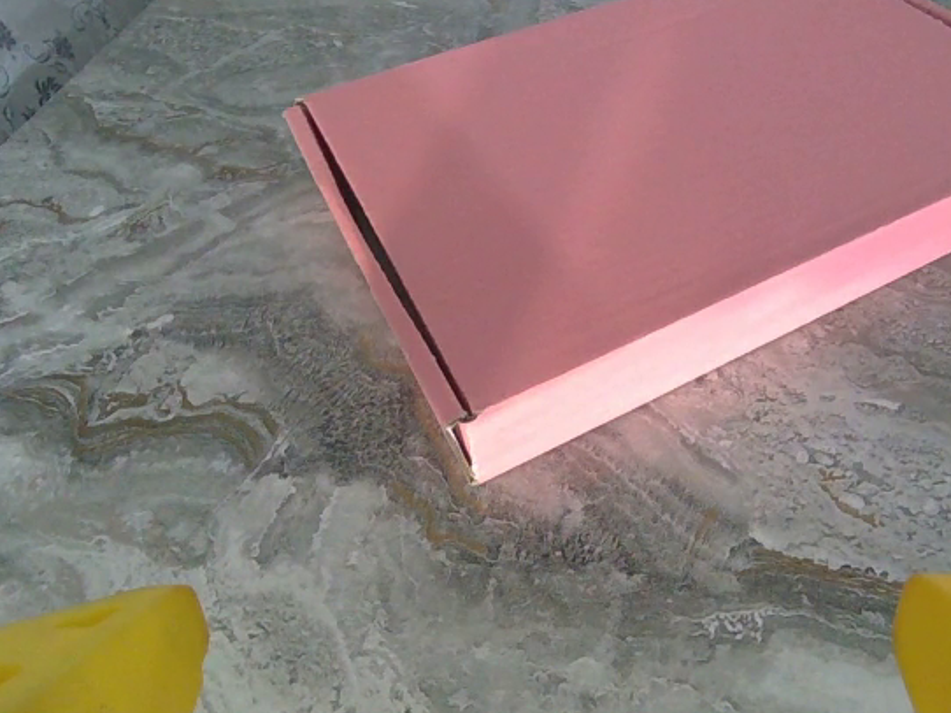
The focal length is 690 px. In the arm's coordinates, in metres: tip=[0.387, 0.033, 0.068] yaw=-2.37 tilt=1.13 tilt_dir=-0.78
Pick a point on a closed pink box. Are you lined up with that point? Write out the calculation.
Closed pink box: at (667, 185)
Where the gripper would land if it went straight down: (553, 708)
Offset right in the picture ~ 0.031 m
Offset up in the picture ~ 0.115 m
Picture right, in the arm's axes = (cos(yaw), sin(yaw)) = (cos(-2.37), sin(-2.37)) = (-0.717, -0.697)
Picture up, in the arm's axes = (-sin(yaw), cos(yaw)) = (0.697, -0.717)
Move = offset right * picture right + offset up * picture up = 0.031 * (-0.717, -0.697) + 0.115 * (0.697, -0.717) = (0.058, -0.104) m
Target = tip + move = (0.387, 0.033) + (0.058, -0.104) = (0.445, -0.071) m
Length of the move = sqrt(0.058**2 + (-0.104)**2) = 0.119 m
Lined up (within 0.02 m)? 0.119 >= 0.02, so no
